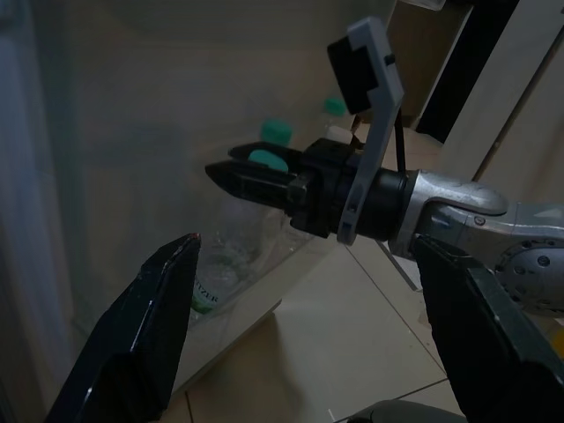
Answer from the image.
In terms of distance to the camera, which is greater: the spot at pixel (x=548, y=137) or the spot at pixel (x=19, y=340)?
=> The spot at pixel (x=548, y=137).
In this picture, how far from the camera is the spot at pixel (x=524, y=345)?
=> 6.4 centimetres.
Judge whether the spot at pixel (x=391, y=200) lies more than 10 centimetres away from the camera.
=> Yes.
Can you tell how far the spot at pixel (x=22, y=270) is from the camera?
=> 21.6 centimetres.
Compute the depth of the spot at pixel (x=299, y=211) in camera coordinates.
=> 22.1 centimetres.
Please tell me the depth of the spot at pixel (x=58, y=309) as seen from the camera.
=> 23.3 centimetres.
